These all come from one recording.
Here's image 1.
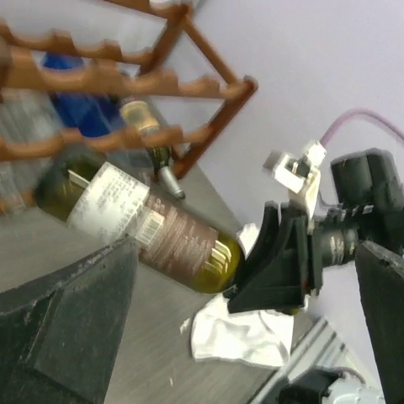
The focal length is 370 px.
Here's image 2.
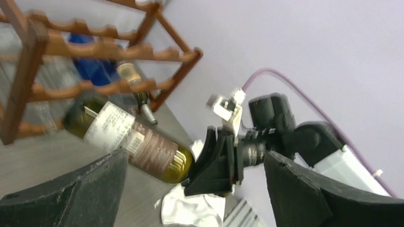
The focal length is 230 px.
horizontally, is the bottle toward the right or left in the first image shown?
Left
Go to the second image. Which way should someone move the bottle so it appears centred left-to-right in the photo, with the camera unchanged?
Right
